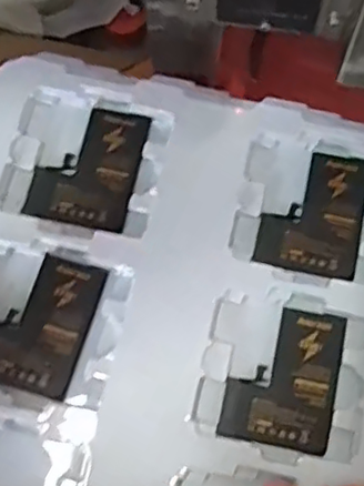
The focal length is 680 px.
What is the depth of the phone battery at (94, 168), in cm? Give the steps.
Endpoints: (101, 108), (71, 224)
True size ≈ 7.2 cm
Size in the image = √((101 - 71)² + (224 - 108)²) = 120 px
Depth = focal length × true size / size in the image = 680 × 7.2 / 120 = 40.8 cm
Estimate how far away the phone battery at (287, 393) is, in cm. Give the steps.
Endpoints: (297, 309), (270, 445)
True size ≈ 7.7 cm
Size in the image = √((297 - 270)² + (445 - 309)²) = 139 px
Depth = focal length × true size / size in the image = 680 × 7.7 / 139 = 37.7 cm
